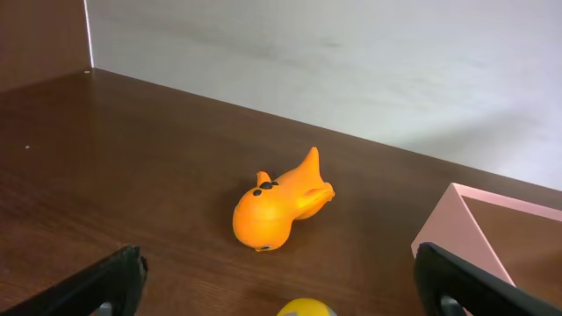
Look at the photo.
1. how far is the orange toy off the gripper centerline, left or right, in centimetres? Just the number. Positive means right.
+0.6
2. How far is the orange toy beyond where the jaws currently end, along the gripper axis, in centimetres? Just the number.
18.0
